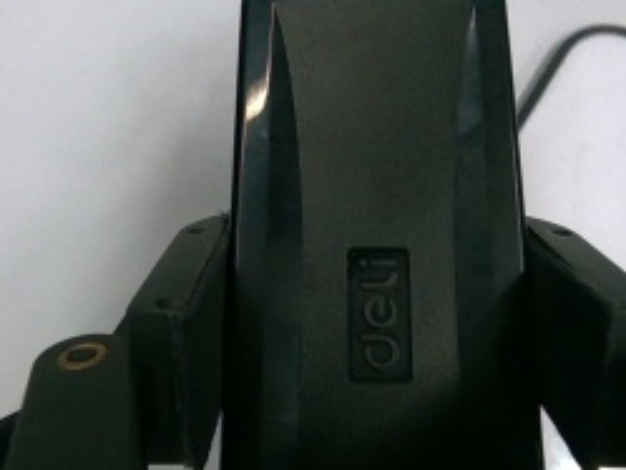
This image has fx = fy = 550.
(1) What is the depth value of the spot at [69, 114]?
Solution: 7.2 inches
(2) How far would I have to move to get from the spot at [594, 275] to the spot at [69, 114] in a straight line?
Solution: 6.6 inches
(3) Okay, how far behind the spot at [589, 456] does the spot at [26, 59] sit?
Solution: 4.7 inches
